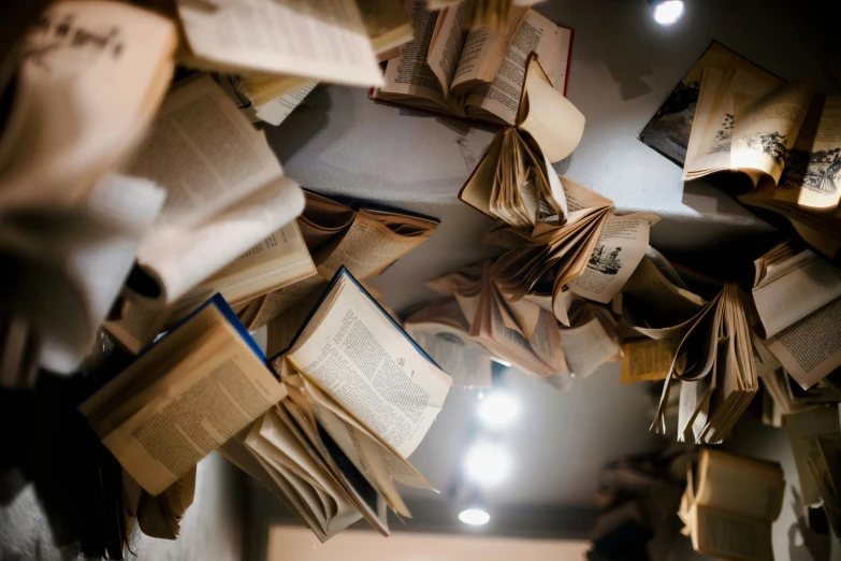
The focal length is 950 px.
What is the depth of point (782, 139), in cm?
107.4
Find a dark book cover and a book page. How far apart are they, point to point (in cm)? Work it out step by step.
Dark book cover: pixel (683, 105), depth ≈ 115.8 cm
Book page: pixel (185, 402), depth ≈ 85.3 cm
Difference across the image ≈ 62.3 cm
Depth difference = 115.8 - 85.3 = 30.5 cm
Distance = sqrt(difference across the image^2 + depth difference^2) = sqrt(62.3^2 + 30.5^2) = 69.4 cm
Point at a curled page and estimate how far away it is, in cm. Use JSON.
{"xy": [548, 115], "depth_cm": 104.1}
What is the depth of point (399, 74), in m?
1.080
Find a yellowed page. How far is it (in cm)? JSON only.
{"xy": [208, 188], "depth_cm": 78.3}
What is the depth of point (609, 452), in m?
1.528
